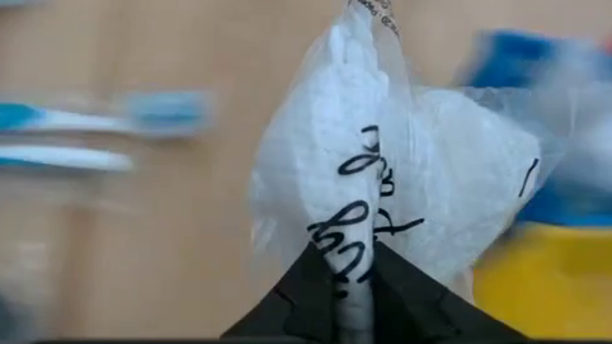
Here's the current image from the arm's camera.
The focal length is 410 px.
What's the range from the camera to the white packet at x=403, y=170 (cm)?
Roughly 10.4 centimetres.

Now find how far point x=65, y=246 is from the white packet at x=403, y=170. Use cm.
Around 13.6 centimetres, point to point.

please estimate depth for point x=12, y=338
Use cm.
Somewhere near 14.2 centimetres.

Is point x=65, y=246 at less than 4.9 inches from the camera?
no

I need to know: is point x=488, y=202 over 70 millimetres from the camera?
yes

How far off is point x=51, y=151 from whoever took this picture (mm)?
Roughly 169 millimetres.

